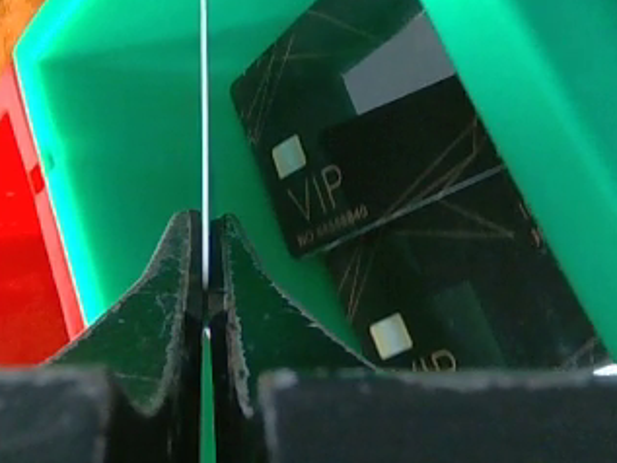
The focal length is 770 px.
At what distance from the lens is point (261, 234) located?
0.674 feet

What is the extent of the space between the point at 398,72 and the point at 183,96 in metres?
0.060

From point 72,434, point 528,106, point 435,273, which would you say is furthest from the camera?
point 435,273

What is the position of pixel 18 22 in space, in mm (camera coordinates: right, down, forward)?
(-103, -74, 257)

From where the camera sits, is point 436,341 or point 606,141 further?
point 436,341

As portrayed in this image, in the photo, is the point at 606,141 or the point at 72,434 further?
the point at 606,141

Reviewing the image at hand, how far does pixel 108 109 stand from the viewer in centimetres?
18.5

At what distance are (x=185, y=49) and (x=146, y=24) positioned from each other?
0.70 inches

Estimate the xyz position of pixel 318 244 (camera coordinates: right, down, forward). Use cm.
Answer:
(0.2, 0.3, 20.0)

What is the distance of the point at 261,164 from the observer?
21.1 centimetres

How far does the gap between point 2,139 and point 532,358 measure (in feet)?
0.495

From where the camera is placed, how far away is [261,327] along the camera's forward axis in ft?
0.301

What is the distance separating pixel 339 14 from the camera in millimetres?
188

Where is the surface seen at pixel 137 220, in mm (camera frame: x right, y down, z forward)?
(-41, -3, 179)

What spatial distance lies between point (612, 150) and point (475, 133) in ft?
0.242

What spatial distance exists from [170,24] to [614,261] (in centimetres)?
12.4

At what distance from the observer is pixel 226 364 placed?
0.082 metres

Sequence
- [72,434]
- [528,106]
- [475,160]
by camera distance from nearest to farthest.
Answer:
[72,434], [528,106], [475,160]

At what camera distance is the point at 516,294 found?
17.6 cm

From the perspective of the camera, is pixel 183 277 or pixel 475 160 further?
pixel 475 160

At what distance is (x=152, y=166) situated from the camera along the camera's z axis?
0.618 ft

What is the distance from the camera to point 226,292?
103mm

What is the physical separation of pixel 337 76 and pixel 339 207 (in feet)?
0.107
